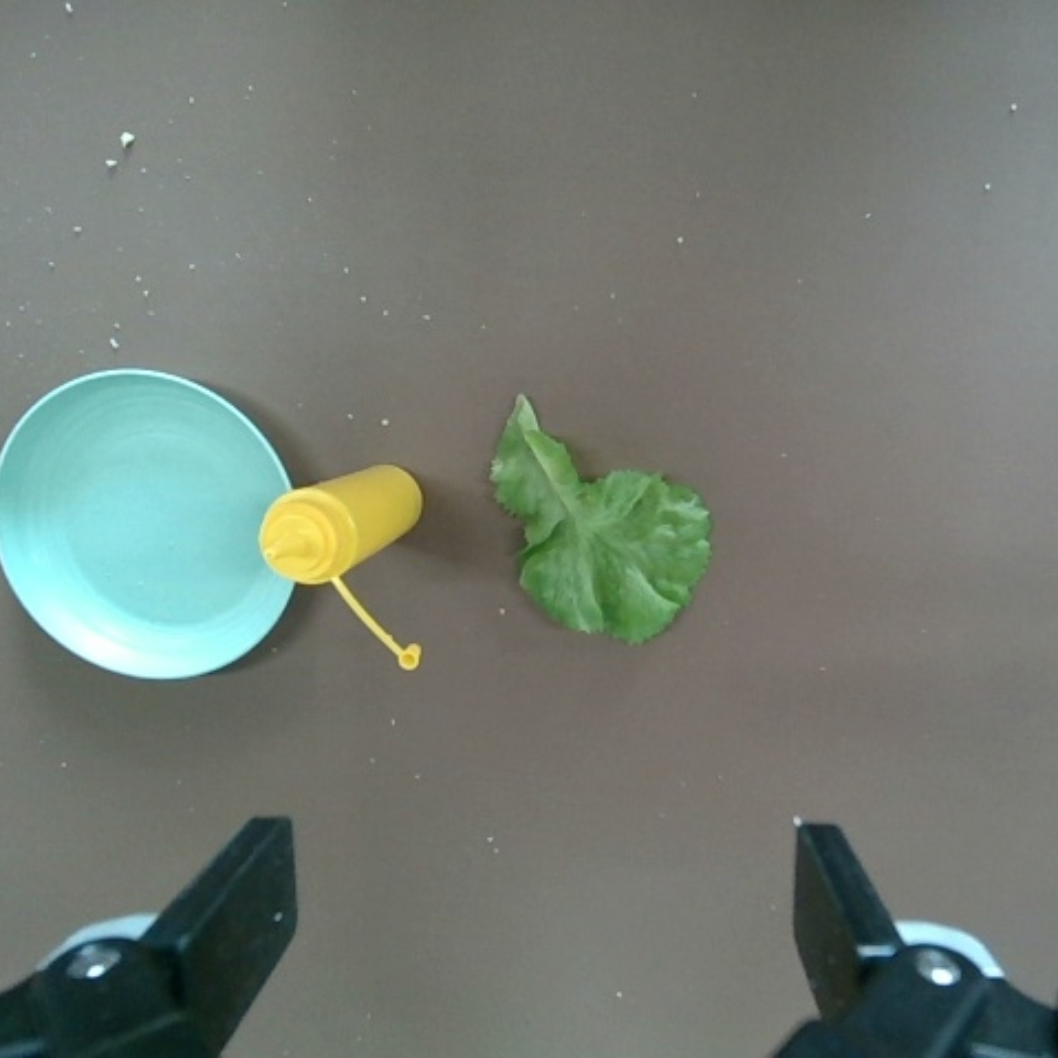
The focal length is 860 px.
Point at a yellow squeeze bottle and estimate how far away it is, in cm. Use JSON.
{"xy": [327, 527], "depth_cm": 40.4}
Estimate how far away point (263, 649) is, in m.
0.575
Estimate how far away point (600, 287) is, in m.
0.526
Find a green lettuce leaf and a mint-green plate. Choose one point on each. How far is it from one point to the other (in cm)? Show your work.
Green lettuce leaf: pixel (616, 556), depth ≈ 54.5 cm
Mint-green plate: pixel (135, 483), depth ≈ 55.0 cm
Gap across the image ≈ 31.5 cm
Depth gap = 55.0 - 54.5 = 0.5 cm
Distance = √(gap across the image² + depth gap²) = √(31.5² + 0.5²) = 31.5 cm
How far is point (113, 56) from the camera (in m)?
0.507
